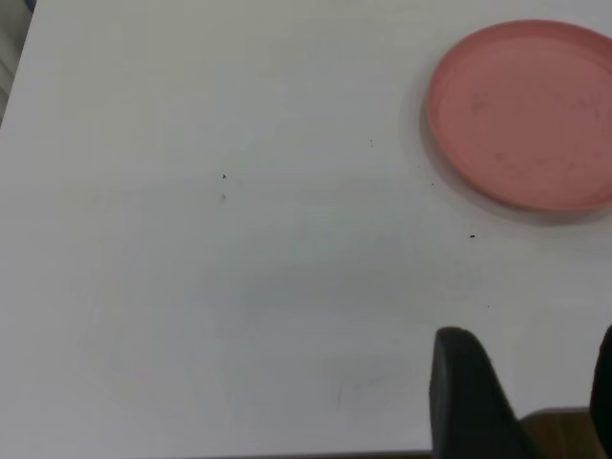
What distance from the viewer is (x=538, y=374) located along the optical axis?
1.364ft

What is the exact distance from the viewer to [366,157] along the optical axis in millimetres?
504

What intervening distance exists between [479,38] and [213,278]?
32.1 centimetres

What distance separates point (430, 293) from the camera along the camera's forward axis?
0.447m

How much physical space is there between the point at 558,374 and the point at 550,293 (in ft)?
0.199

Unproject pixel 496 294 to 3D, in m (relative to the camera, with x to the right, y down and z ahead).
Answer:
(0.139, 0.043, 0.443)

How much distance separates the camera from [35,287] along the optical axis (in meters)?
0.465

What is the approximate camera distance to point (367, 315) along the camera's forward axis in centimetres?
44.2

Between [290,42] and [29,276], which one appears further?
[290,42]

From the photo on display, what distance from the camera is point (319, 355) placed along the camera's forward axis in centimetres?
43.0

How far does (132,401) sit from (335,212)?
0.690 ft

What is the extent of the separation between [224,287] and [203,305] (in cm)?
2.1

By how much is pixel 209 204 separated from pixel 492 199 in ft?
0.766

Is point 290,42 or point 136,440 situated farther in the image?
point 290,42

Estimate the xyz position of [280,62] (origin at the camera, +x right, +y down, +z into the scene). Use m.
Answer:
(-0.030, -0.165, 0.556)

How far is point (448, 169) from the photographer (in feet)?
1.620

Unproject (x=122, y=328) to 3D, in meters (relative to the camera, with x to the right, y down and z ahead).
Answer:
(-0.144, 0.070, 0.447)

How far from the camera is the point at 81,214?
1.619ft

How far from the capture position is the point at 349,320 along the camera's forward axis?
44.0cm

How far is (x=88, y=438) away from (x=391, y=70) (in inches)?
15.60
